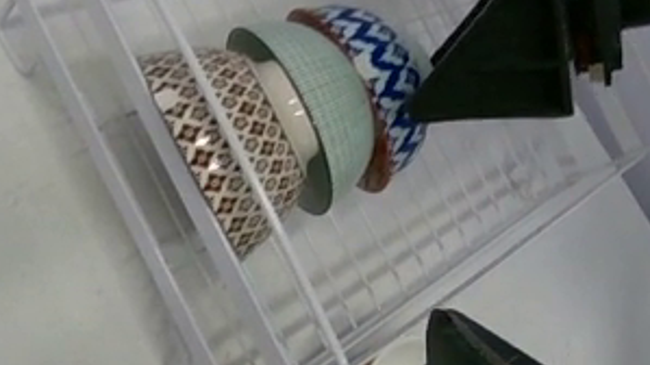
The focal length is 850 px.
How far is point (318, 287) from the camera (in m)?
0.56
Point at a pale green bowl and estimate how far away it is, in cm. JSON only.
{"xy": [333, 92], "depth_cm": 42.5}
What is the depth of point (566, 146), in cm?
78.6
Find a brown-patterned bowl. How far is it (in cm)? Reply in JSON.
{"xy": [183, 107], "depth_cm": 38.4}
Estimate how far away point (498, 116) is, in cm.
41.2
